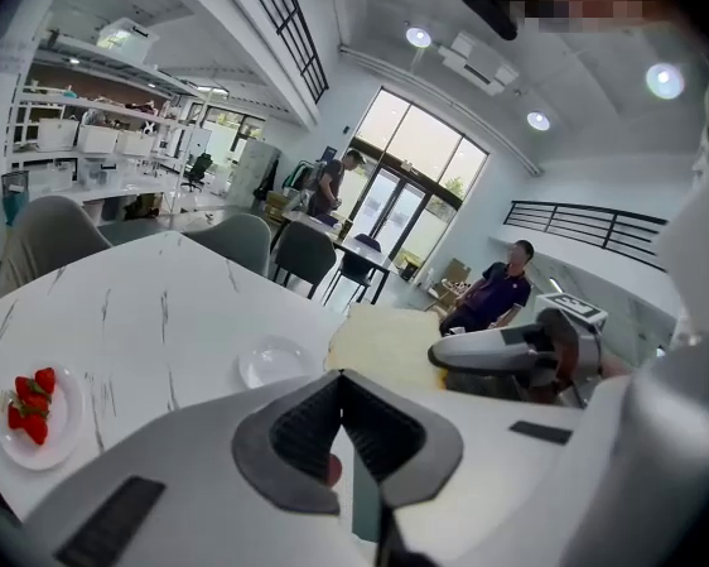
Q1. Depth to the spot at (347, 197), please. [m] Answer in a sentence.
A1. The z-distance from the camera to the spot at (347, 197) is 4.79m.

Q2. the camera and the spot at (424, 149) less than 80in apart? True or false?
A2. False

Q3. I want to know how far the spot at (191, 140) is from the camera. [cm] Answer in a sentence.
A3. The distance between the lens and the spot at (191, 140) is 147cm.

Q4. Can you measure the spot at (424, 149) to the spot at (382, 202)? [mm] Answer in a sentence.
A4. Going straight from the spot at (424, 149) to the spot at (382, 202) covers 1851mm.

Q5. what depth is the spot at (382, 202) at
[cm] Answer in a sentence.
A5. The z-distance from the camera to the spot at (382, 202) is 485cm.

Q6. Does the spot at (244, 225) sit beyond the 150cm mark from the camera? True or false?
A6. False

